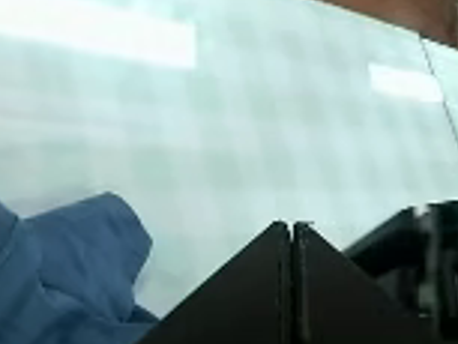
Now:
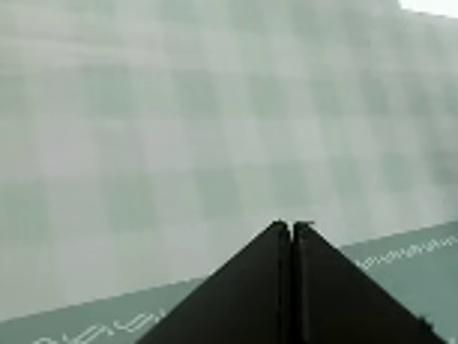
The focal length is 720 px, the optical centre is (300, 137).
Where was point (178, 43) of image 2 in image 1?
[138, 120]
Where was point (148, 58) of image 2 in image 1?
[109, 133]
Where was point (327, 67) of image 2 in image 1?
[283, 143]
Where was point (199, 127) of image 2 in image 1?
[156, 197]
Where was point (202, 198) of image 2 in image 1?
[158, 265]
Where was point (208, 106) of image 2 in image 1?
[166, 178]
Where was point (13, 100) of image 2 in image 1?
out of view
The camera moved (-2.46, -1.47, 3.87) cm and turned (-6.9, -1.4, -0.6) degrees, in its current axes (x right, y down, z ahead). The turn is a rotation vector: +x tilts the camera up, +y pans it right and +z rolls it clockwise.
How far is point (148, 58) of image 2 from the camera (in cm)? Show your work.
In image 1: (109, 133)
Lens distortion: small
Corrected for the turn = (109, 133) rotated by (6.9, 1.4, 0.6) degrees = (127, 44)
Shift in x = 127 - 148 = -21 px
Pixels from centre = 127 - 300 = -173 px
Depth = (focal length × move right - pixels from centre × move ahead) / shift = (720 × (-2.46) - (-173) × 3.87) / (-21) = (-1771.2 - (-669.51)) / (-21) = -1101.69 / (-21) = 52.5 cm
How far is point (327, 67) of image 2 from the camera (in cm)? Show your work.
In image 1: (283, 143)
Lens distortion: small
Corrected for the turn = (283, 143) rotated by (6.9, 1.4, 0.6) degrees = (301, 56)
Shift in x = 301 - 327 = -26 px
Pixels from centre = 301 - 300 = 1 px
Depth = (focal length × move right - pixels from centre × move ahead) / shift = (720 × (-2.46) - 1 × 3.87) / (-26) = (-1771.2 - 3.87) / (-26) = -1775.07 / (-26) = 68.3 cm
